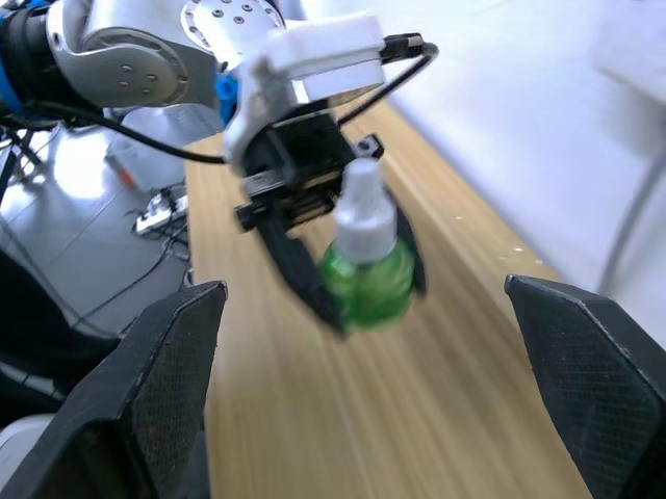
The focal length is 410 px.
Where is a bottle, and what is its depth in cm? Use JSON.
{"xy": [366, 267], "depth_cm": 18.1}
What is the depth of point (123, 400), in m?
0.058
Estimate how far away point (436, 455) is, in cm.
25.0
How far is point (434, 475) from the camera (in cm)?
24.3
